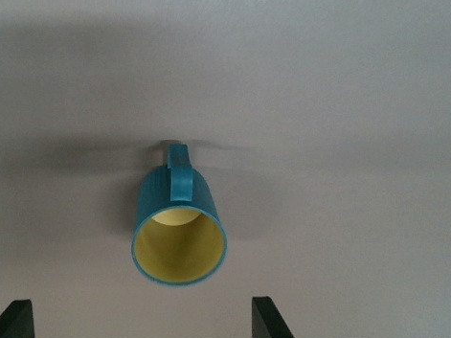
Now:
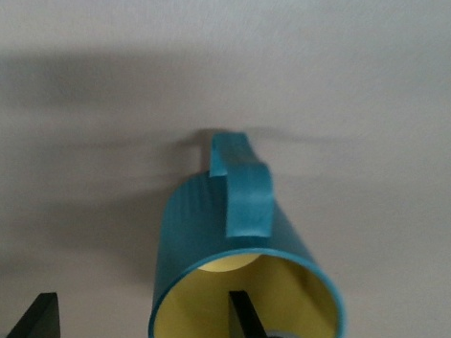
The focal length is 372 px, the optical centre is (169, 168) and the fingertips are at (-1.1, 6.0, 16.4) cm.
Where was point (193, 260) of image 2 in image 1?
[153, 211]
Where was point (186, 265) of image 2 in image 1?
[149, 214]
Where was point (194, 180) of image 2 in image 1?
[158, 170]
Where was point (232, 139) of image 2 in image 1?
[178, 149]
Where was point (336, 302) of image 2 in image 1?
[224, 237]
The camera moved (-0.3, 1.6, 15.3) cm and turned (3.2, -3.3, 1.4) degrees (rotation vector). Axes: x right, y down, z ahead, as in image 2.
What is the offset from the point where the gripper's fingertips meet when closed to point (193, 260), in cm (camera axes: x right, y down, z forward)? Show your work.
In image 1: (153, 211)
Lens distortion: small
Corrected for the turn = (153, 211) rotated by (-3.2, 3.3, -1.4) degrees = (176, 232)
Parallax in y = 232 - 260 = -28 px
Pixels from centre = 232 - 168 = 64 px
Depth = (focal length * move down - pixels from centre * move ahead) / parallax = (372 * 1.6 - 64 * 15.3) / (-28) = (595.2 - 979.2) / (-28) = -384 / (-28) = 13.7 cm
Right of the camera = (x - centre x) * depth / focal length = (193 - 169) * 13.7 / 372 = 0.9 cm
Down from the camera = (y - centre y) * depth / focal length = (260 - 168) * 13.7 / 372 = 3.4 cm
Offset = (right, down, depth) - fingertips = (0.9, 3.4, 13.7) - (-1.1, 6.0, 16.4) = (2.0, -2.6, -2.7) cm
Between the fingers? no
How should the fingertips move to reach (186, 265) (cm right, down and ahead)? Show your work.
In image 1: (149, 214)
Lens distortion: small, but the parallax is too slight for a reliable depth
Depth: about 14.6 cm
Right of the camera = (x - centre x) * depth / focal length = (186 - 169) * 14.6 / 372 = 0.7 cm
Down from the camera = (y - centre y) * depth / focal length = (265 - 168) * 14.6 / 372 = 3.8 cm
Offset = (right, down, depth) - fingertips = (0.7, 3.8, 14.6) - (-1.1, 6.0, 16.4) = (1.8, -2.2, -1.8) cm
Between the fingers? no
